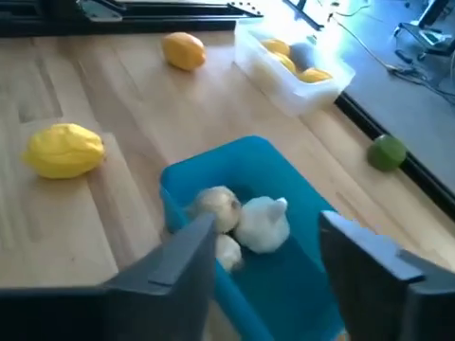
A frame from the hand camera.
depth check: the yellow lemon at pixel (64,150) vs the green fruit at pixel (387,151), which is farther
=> The green fruit is farther.
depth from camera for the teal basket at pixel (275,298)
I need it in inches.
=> Around 11.1 in.
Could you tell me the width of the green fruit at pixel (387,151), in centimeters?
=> The green fruit at pixel (387,151): about 4.6 cm.
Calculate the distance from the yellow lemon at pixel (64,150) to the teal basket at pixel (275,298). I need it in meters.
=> ~0.239 m
